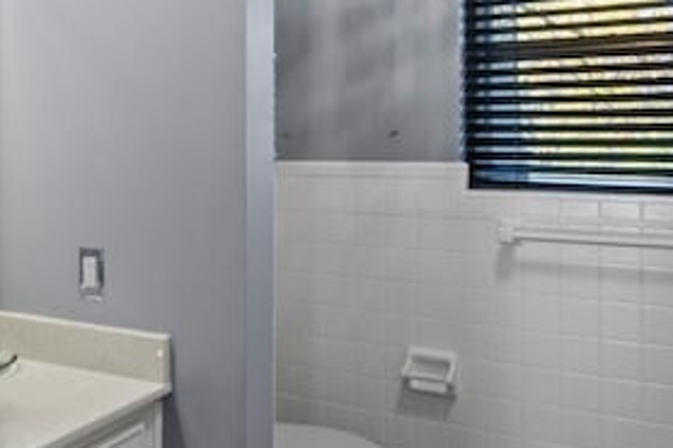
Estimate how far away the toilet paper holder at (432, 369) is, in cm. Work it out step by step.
Edges: (400, 372), (457, 372)
Real size ≈ 18.9 cm
Apparent size = 457 - 400 = 57 px
Focal length ≈ 720 px
Depth = focal length * real size / apparent size = 720 * 18.9 / 57 = 238.7 cm
